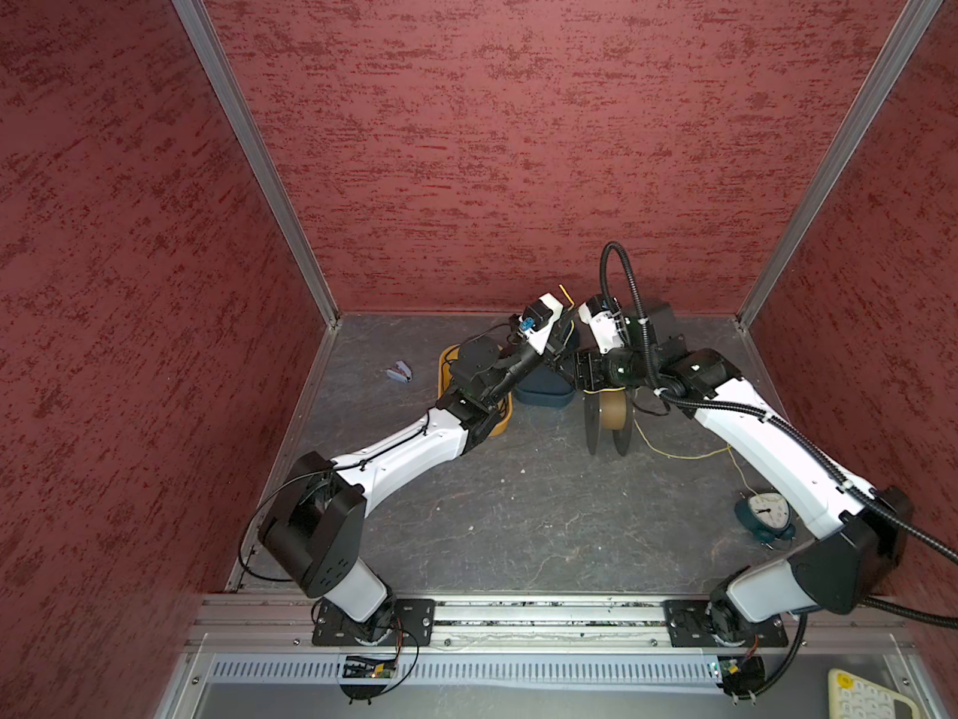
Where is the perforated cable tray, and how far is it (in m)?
(324, 673), 0.722 m
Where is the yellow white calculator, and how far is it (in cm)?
(850, 696), 67.7 cm
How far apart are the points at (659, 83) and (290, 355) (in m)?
1.002
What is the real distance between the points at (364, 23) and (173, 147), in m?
0.375
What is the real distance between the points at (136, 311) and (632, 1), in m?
0.908
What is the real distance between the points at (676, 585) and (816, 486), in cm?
46.6
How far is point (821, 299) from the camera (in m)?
0.969
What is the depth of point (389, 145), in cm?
89.5
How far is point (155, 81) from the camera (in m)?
0.670
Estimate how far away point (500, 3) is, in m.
0.708
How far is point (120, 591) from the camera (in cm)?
61.6
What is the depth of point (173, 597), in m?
0.714
